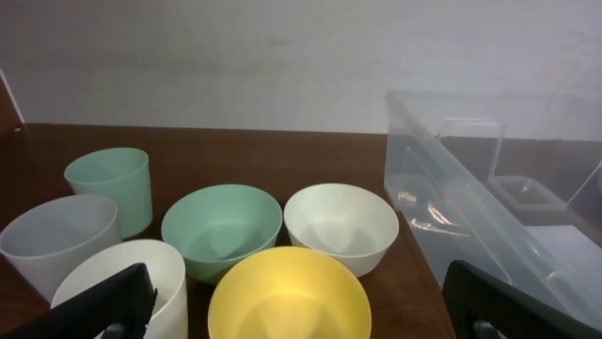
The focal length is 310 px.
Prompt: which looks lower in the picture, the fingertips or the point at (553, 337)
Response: the point at (553, 337)

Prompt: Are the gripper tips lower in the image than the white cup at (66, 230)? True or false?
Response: true

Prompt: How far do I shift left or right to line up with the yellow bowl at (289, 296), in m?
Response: 0.011 m left

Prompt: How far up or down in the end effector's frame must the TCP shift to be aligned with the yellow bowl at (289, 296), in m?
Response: 0.157 m down

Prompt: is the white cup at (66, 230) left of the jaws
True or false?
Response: true

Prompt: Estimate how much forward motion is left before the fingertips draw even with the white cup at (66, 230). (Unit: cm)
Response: 15.1 cm

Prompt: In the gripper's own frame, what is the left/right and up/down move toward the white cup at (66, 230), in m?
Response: 0.214 m left; 0.097 m down

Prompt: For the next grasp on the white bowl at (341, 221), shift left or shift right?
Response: right

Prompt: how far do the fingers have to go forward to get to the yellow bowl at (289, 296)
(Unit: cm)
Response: 13.2 cm

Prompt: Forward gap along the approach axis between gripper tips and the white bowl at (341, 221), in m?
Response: 0.242 m

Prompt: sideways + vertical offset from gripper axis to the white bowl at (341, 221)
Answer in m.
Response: 0.050 m right; 0.151 m down

